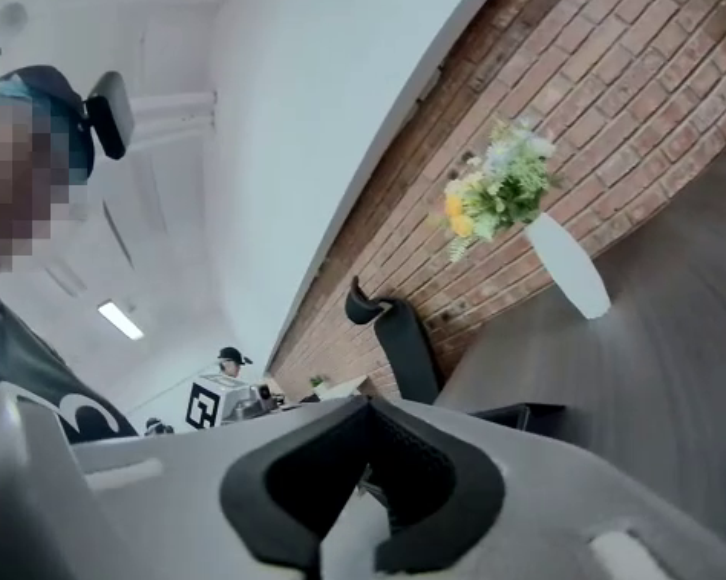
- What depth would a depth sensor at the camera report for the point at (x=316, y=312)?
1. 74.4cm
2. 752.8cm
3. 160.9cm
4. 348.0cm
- 3
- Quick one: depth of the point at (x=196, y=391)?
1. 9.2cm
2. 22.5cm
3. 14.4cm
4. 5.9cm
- 2
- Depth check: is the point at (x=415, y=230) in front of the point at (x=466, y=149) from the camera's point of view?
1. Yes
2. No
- 2
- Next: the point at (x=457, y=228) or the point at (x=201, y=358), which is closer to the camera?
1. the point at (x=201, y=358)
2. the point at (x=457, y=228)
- 2
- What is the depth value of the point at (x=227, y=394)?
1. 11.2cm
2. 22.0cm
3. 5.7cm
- 2
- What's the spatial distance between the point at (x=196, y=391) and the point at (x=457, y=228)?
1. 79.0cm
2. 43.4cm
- 2
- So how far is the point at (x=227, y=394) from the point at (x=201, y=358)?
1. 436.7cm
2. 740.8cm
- 1
